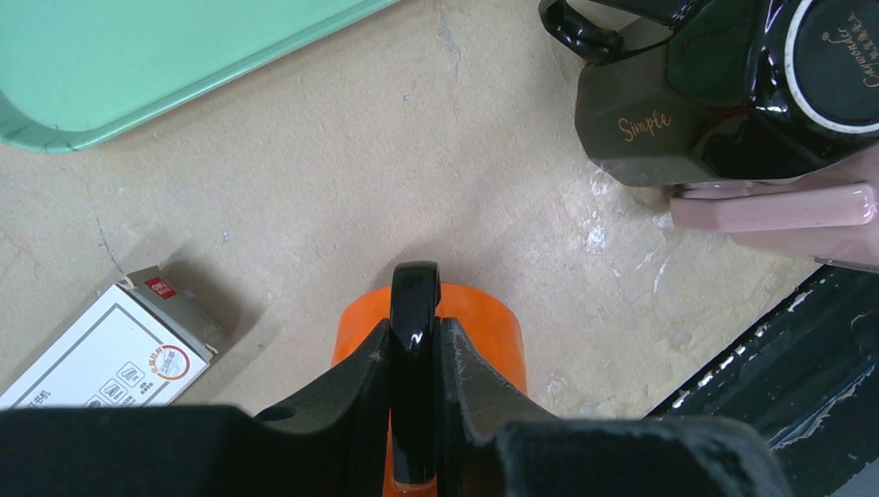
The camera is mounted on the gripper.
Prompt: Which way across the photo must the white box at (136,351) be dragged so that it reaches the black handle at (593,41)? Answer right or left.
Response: right

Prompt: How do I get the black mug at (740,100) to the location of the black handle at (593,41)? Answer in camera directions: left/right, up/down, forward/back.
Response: left: 1.7 cm, then up: 5.3 cm, then forward: 7.6 cm

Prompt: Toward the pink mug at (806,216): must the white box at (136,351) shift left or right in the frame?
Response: right

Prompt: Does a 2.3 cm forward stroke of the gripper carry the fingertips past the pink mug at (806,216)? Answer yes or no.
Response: no

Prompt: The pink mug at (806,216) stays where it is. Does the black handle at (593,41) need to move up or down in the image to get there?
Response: down

